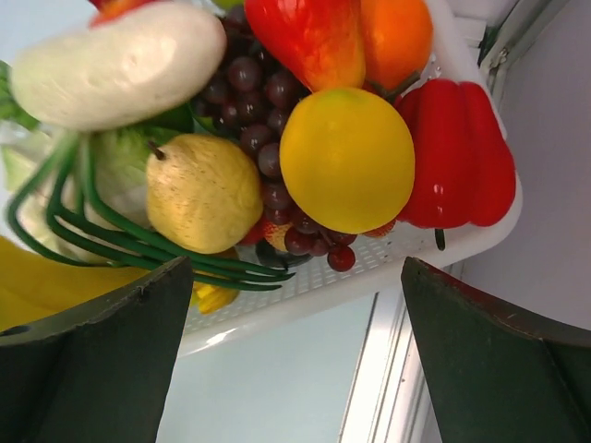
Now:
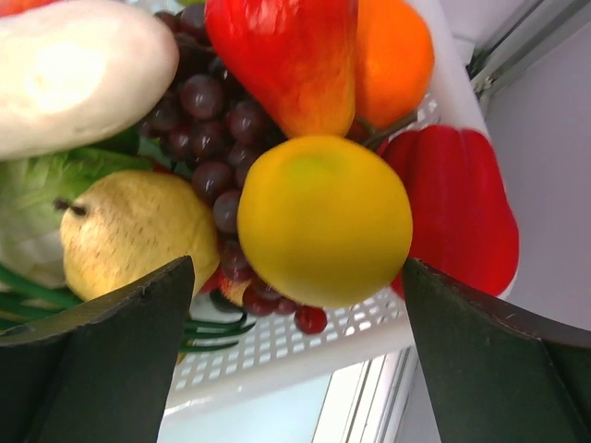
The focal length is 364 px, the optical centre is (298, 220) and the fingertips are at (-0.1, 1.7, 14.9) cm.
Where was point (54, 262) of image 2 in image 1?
[136, 211]
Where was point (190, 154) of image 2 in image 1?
[237, 123]
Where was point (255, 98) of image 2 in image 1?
[285, 66]
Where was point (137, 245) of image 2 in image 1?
[200, 182]
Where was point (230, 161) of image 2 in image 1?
[270, 124]
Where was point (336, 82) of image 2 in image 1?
[347, 43]
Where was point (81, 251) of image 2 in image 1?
[161, 187]
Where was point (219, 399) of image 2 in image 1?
[267, 321]
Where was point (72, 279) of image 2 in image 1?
[153, 213]
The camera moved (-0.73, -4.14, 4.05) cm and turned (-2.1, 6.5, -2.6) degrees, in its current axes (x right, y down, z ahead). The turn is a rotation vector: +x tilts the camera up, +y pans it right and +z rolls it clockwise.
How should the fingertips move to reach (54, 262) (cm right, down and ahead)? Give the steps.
In image 1: (136, 211)
Lens distortion: small
Corrected for the turn = (136, 211) rotated by (2.1, -6.5, 2.6) degrees = (84, 188)
Disparity in y = 188 - 262 = -74 px
Pixels from centre = 188 - 220 = -32 px
Depth = (focal length * move down - pixels from centre * move ahead) / disparity = (364 * (-4.14) - (-32) * 4.05) / (-74) = (-1506.96 - (-129.6)) / (-74) = -1377.36 / (-74) = 18.6 cm
Right of the camera = (x - centre x) * depth / focal length = (54 - 298) * 18.6 / 364 = -12.5 cm
Down from the camera = (y - centre y) * depth / focal length = (262 - 220) * 18.6 / 364 = 2.1 cm
Offset = (right, down, depth) - fingertips = (-12.5, 2.1, 18.6) - (-0.1, 1.7, 14.9) = (-12.4, 0.4, 3.7) cm
Is that point where the fingertips would close? no
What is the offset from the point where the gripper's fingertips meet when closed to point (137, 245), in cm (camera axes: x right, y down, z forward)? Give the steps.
In image 1: (200, 182)
Lens distortion: small
Corrected for the turn = (200, 182) rotated by (2.1, -6.5, 2.6) degrees = (156, 161)
Disparity in y = 161 - 245 = -84 px
Pixels from centre = 161 - 220 = -59 px
Depth = (focal length * move down - pixels from centre * move ahead) / disparity = (364 * (-4.14) - (-59) * 4.05) / (-84) = (-1506.96 - (-238.95)) / (-84) = -1268.01 / (-84) = 15.1 cm
Right of the camera = (x - centre x) * depth / focal length = (137 - 298) * 15.1 / 364 = -6.7 cm
Down from the camera = (y - centre y) * depth / focal length = (245 - 220) * 15.1 / 364 = 1.0 cm
Offset = (right, down, depth) - fingertips = (-6.7, 1.0, 15.1) - (-0.1, 1.7, 14.9) = (-6.6, -0.7, 0.2) cm
Is that point where the fingertips would close? no
